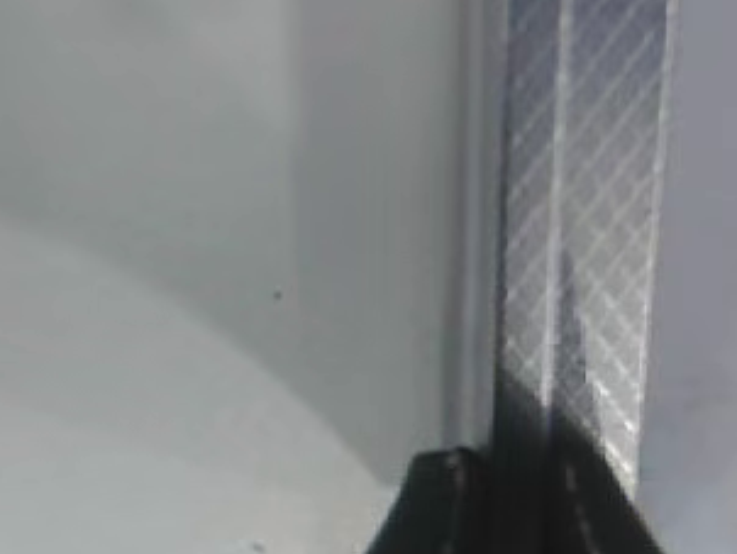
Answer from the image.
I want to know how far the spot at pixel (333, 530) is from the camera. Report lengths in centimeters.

13.4 cm

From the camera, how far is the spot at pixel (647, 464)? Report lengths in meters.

0.128 m

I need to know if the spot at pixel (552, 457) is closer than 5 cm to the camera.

No

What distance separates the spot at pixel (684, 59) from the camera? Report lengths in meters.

0.111 m

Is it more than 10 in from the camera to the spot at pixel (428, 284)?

No

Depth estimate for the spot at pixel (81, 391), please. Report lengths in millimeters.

123 mm

